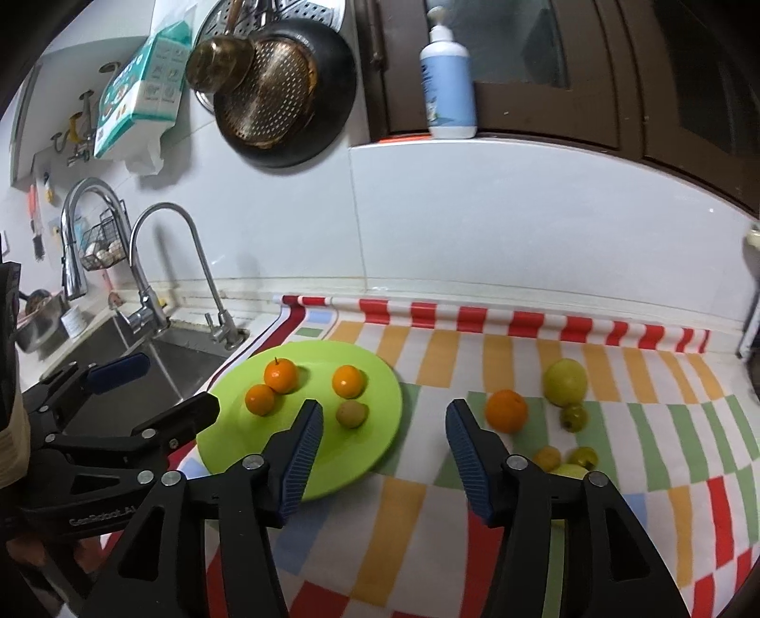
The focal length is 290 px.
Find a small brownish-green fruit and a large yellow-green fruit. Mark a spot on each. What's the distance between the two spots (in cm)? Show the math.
Small brownish-green fruit: at (352, 413), depth: about 26.0 cm
Large yellow-green fruit: at (565, 381), depth: about 24.4 cm
Difference across the image: about 20.9 cm
Depth difference = 26.0 - 24.4 = 1.6 cm
Straight-line distance = sqrt(difference across the image^2 + depth difference^2) = sqrt(20.9^2 + 1.6^2) = 21.0 cm
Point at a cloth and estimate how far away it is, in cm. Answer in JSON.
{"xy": [428, 547], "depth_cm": 16.9}
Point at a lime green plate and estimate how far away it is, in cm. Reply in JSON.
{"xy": [380, 419], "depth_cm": 26.4}
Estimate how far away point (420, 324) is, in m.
0.41
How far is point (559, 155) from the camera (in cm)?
24.7
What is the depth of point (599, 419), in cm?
23.5
